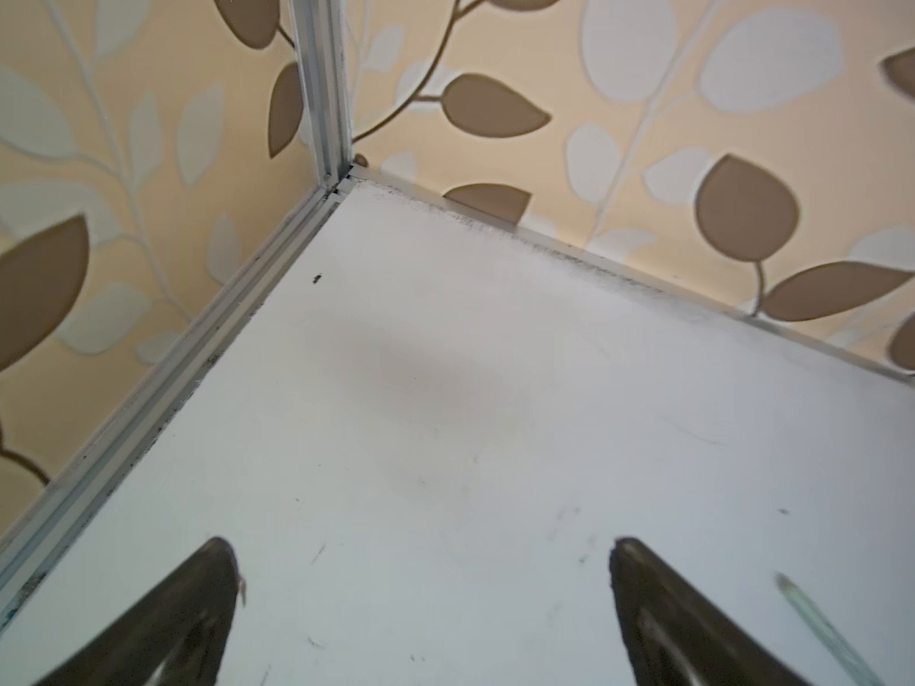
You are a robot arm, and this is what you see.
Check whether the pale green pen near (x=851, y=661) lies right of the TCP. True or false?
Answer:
true
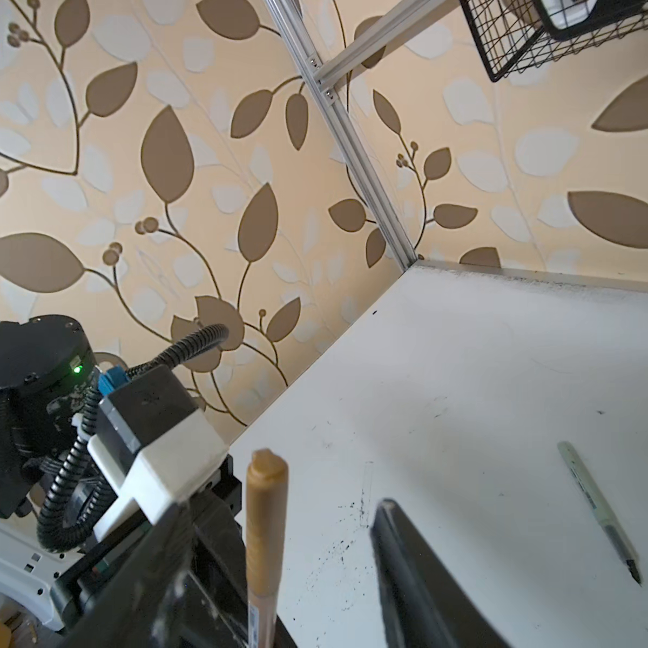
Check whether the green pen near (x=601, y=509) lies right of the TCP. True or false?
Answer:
true
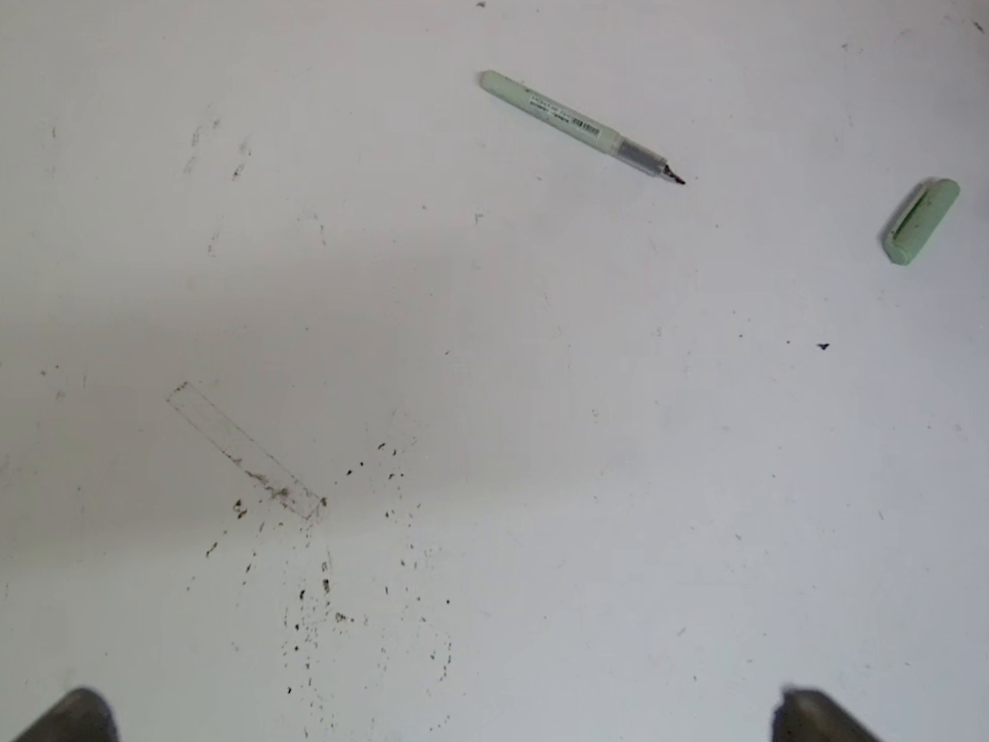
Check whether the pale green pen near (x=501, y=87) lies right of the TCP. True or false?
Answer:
true
